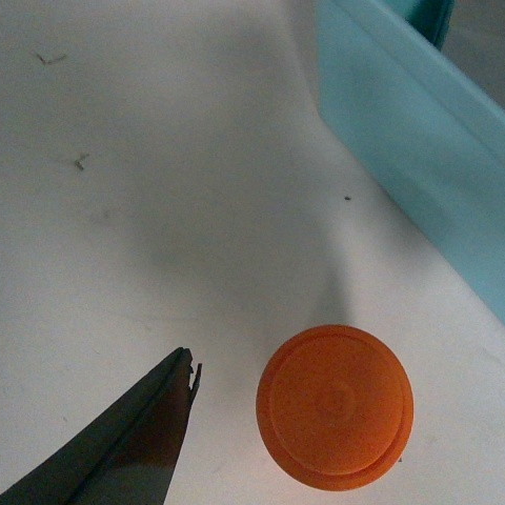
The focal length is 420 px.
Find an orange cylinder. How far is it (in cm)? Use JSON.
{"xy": [336, 404], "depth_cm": 11.7}
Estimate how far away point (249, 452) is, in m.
0.184
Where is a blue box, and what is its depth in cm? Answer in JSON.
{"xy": [479, 209], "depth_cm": 17.6}
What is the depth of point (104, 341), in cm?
19.6
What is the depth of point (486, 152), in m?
0.151
